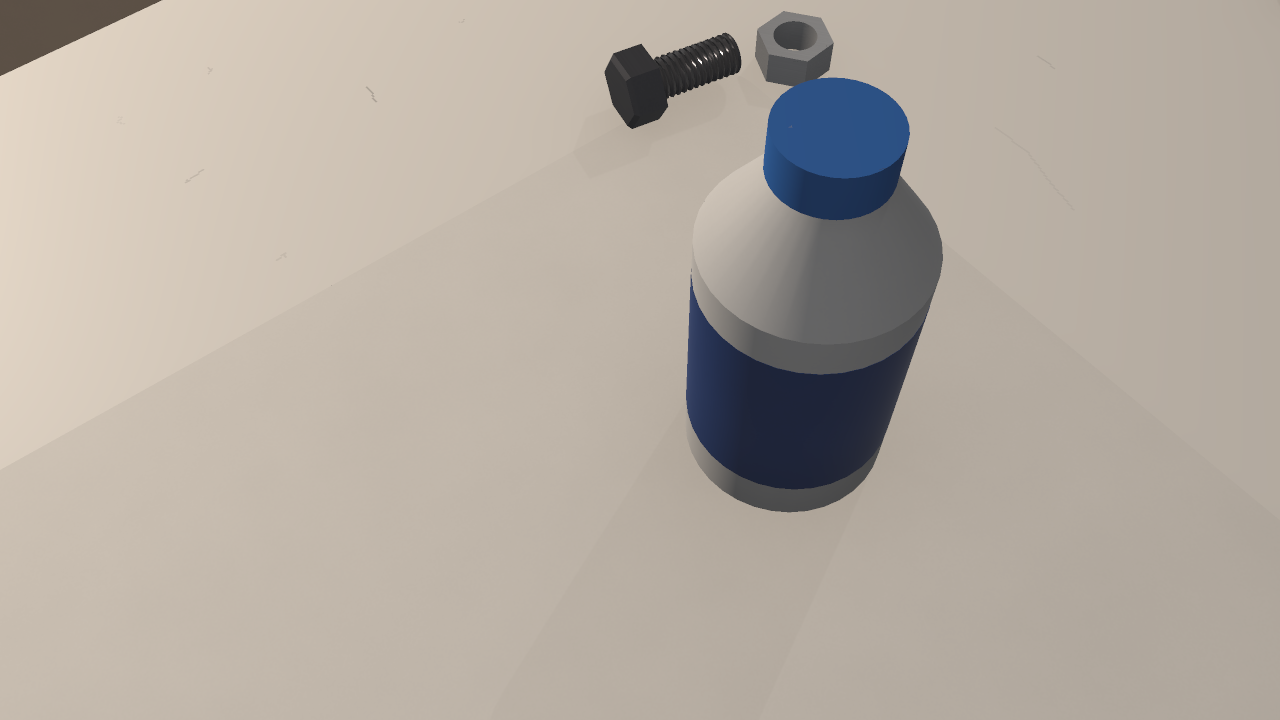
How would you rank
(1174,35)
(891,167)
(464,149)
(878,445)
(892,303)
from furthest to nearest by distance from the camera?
(1174,35) → (464,149) → (878,445) → (892,303) → (891,167)

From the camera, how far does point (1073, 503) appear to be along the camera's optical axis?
0.321 meters

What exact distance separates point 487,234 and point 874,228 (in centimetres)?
17.6

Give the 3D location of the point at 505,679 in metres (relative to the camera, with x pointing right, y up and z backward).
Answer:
(-0.036, -0.086, -0.294)

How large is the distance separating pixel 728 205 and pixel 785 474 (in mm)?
84

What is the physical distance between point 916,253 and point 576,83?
21.1 cm

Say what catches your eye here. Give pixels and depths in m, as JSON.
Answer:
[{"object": "nut", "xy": [795, 38], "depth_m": 0.427}]

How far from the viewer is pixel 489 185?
0.394 meters

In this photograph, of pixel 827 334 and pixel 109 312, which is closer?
pixel 827 334

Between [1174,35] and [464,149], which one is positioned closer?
[464,149]

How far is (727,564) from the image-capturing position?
31.2cm

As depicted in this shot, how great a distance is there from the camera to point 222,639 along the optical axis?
0.990ft

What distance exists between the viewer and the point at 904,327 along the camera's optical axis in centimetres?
25.3

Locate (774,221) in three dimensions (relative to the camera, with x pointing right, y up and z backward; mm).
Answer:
(30, 31, -242)

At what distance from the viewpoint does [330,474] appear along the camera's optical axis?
12.97 inches

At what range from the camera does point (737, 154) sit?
1.313ft

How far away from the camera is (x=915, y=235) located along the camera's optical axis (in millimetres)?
250

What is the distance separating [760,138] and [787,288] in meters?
0.173
